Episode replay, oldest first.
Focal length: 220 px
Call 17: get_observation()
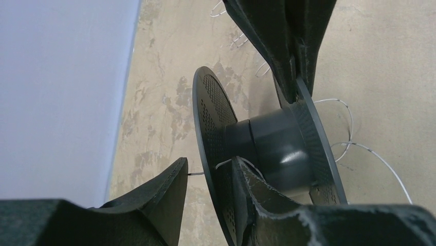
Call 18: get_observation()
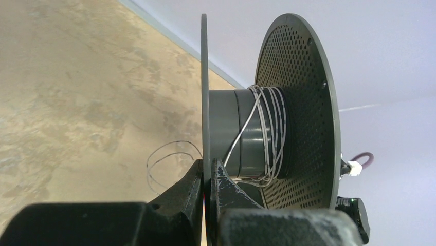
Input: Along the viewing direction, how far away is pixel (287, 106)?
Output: 6.9 in.
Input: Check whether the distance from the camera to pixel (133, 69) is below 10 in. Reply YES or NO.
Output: NO.
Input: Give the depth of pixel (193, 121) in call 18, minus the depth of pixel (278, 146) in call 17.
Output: 15.0 in.
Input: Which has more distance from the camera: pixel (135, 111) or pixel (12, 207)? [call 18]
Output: Pixel (135, 111).
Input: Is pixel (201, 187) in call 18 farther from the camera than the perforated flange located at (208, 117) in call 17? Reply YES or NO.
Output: NO.
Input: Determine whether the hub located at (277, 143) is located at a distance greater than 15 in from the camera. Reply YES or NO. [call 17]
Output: NO.
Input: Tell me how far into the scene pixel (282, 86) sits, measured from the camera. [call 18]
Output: 7.2 in.
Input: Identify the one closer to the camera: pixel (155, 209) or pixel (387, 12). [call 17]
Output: Pixel (155, 209).
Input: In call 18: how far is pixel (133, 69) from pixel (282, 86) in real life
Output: 14.0 in.
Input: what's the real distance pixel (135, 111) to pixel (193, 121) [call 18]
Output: 6.3 in.
